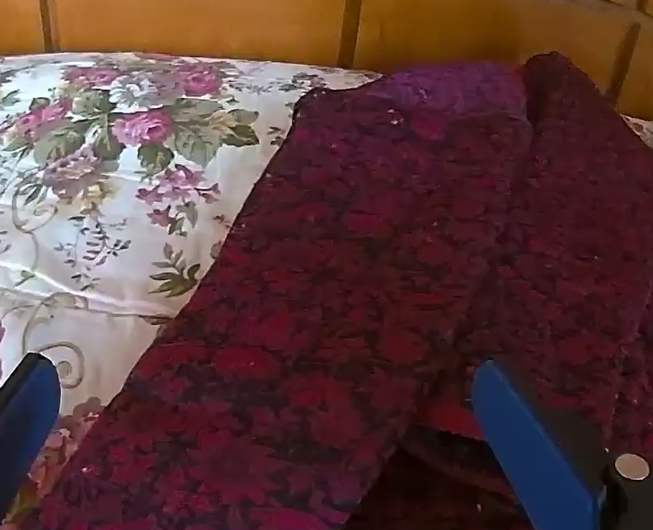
- Which is the more distant of point <570, 78> and point <16, 224>?
- I'd go with point <570, 78>.
- distance from camera to point <59, 354>? Use m.
- 0.231 m or so.
- please estimate depth for point <459, 118>
Use m.
- Looks like 0.350 m.
- Quick one: depth of point <69, 96>? Use m.
- It's about 0.415 m away.
- From this vantage point, how far off is point <378, 12>? Use m.
- I'd estimate 0.549 m.
- Say the depth of point <180, 5>. Use m.
- 0.533 m, roughly.
- Say how far point <180, 5> is from point <59, 354>. Use m.
- My estimate is 0.470 m.
